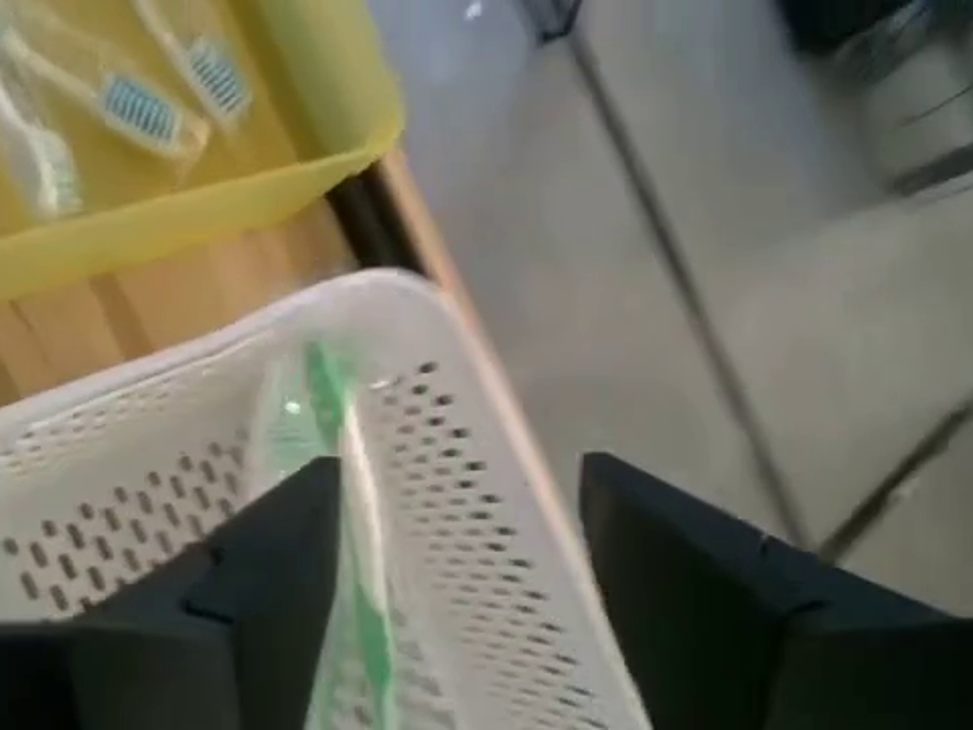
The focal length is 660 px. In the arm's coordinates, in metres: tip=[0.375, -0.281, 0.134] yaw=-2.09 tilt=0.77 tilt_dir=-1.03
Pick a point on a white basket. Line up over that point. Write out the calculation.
White basket: pixel (114, 520)
Where the gripper would land: (272, 521)
Gap right in the image ≈ -0.051 m
Gap up in the image ≈ -0.001 m
Image right, in the arm's axes = (cos(yaw), sin(yaw)) = (cos(-2.09), sin(-2.09)) = (-0.496, -0.868)
Image up, in the arm's axes = (-sin(yaw), cos(yaw)) = (0.868, -0.496)
Move = gap right × image right + gap up × image up = -0.051 × (-0.496, -0.868) + (-0.001) × (0.868, -0.496) = (0.024, 0.045) m
Goal = tip + move = (0.375, -0.281) + (0.024, 0.045) = (0.399, -0.236) m
Length of the move = √(0.024² + 0.045²) = 0.051 m
Lined up before the move (within 0.02 m)? 0.051 ≥ 0.02, so no
